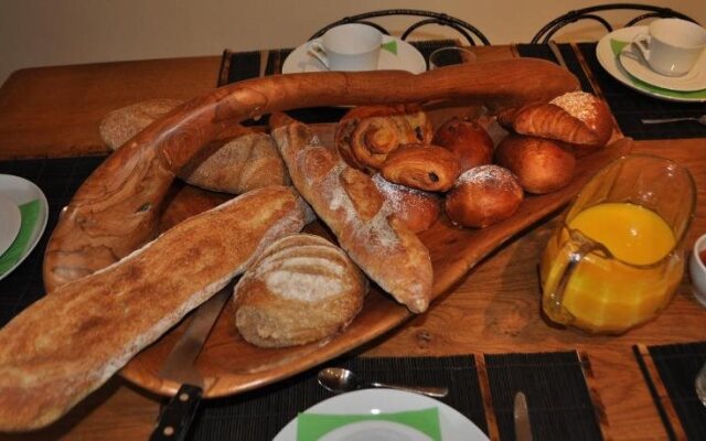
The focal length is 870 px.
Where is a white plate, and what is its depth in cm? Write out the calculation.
Pixel: (383, 63)
Edges: (282, 64), (423, 57)
Apparent span = sqrt((423 - 282)^2 + (64 - 57)^2) = 141 px
True span: about 21.7 cm
Distance from the camera = focal length * true span / apparent span = 870 * 21.7 / 141 = 133.9 cm
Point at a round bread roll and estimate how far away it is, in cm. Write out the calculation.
Pixel: (298, 292)
Edges: (235, 320), (357, 268)
Apparent span = sqrt((357 - 235)^2 + (320 - 268)^2) = 133 px
True span: about 13.1 cm
Distance from the camera = focal length * true span / apparent span = 870 * 13.1 / 133 = 85.7 cm
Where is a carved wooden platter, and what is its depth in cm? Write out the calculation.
Pixel: (203, 120)
Edges: (44, 275), (627, 142)
Apparent span = sqrt((627 - 44)^2 + (275 - 142)^2) = 598 px
True span: about 62.8 cm
Distance from the camera = focal length * true span / apparent span = 870 * 62.8 / 598 = 91.4 cm
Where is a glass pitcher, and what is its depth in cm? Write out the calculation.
Pixel: (619, 247)
Edges: (573, 324), (672, 161)
Apparent span = sqrt((672 - 573)^2 + (324 - 161)^2) = 191 px
True span: about 20.1 cm
Distance from the camera = focal length * true span / apparent span = 870 * 20.1 / 191 = 91.6 cm
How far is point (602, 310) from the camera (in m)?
0.892
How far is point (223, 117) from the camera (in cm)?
91.5
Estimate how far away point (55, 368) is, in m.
0.803
